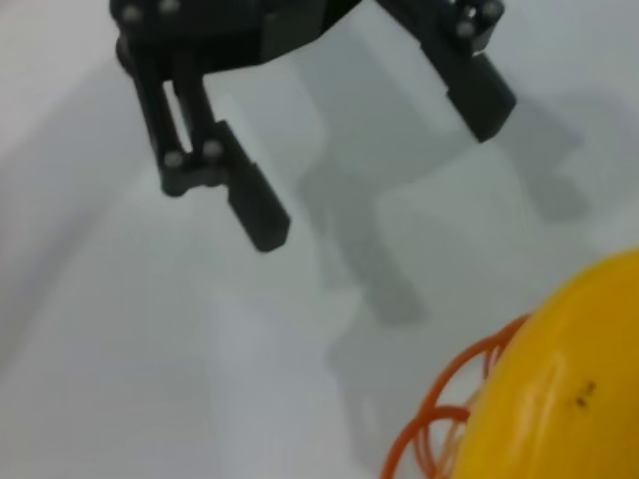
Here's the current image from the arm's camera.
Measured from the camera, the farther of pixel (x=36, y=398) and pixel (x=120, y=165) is pixel (x=120, y=165).
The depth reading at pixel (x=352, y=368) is 12.7 in.
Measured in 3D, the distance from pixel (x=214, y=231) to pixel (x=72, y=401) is 3.2 in.
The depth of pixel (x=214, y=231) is 14.7 in.
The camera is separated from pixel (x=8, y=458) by 13.2 in.
